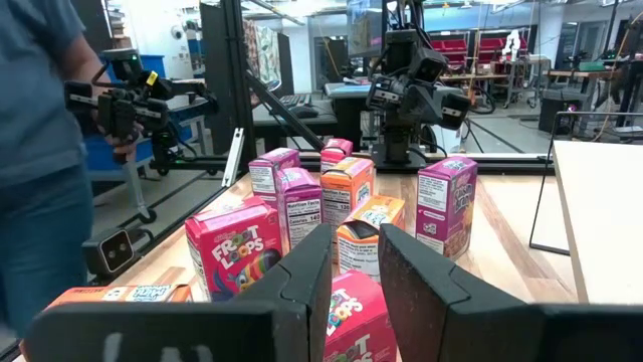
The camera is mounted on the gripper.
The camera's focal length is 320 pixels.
Is the red cereal box at (237,247) or the magenta box at (447,179) located farther from the gripper's fingertips?
magenta box
Versus the orange box at (380,211), is the red cereal box at (237,247) further right or further left in the image?
left
moving the gripper 0.086 meters forward: do the fingertips end up past the orange box at (380,211)? Return a boolean.
False
